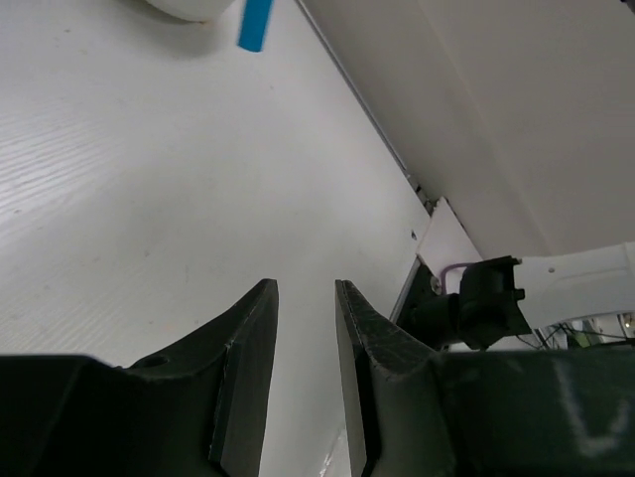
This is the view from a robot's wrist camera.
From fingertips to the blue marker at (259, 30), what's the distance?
11.9 centimeters.

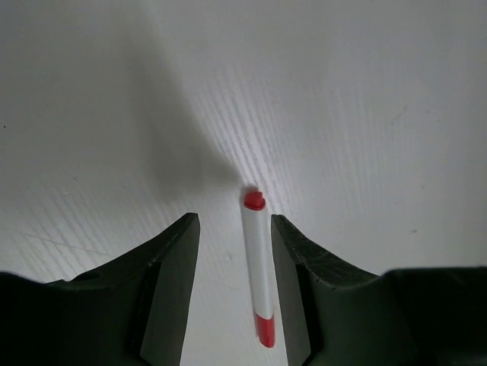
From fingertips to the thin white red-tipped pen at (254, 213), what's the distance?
3.1 centimeters.

